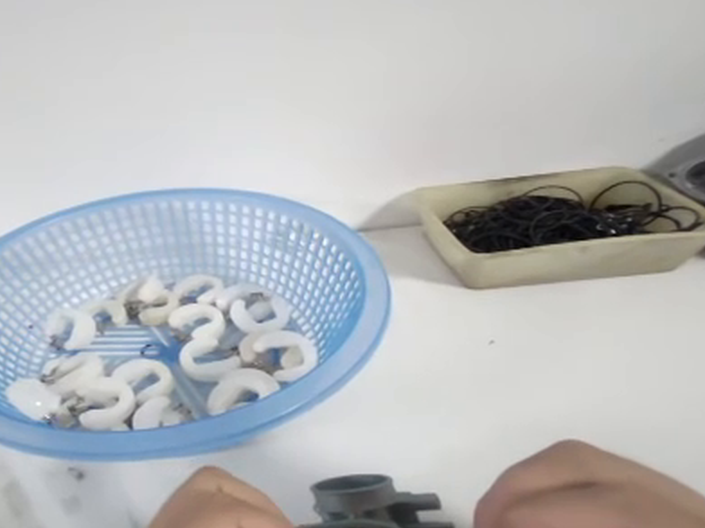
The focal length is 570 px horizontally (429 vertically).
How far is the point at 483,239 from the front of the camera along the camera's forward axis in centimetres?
50.2

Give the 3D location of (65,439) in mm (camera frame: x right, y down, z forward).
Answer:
(-125, 105, 231)

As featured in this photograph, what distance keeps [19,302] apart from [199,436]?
0.224 metres

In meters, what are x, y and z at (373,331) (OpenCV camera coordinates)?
(0.009, 0.045, 0.303)

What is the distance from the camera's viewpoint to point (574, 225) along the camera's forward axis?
1.625 feet

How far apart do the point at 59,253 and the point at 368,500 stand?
0.305 m

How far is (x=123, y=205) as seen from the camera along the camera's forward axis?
41.7 centimetres

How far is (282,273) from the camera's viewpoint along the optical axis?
0.434 m

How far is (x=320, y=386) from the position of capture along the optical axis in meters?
0.271

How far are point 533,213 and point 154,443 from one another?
37.6 centimetres

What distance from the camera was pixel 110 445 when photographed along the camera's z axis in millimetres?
237

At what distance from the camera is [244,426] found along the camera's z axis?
254 mm

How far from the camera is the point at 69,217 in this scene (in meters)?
0.399

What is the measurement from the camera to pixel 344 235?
371mm

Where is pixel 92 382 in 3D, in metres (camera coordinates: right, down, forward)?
(-0.162, 0.102, 0.336)
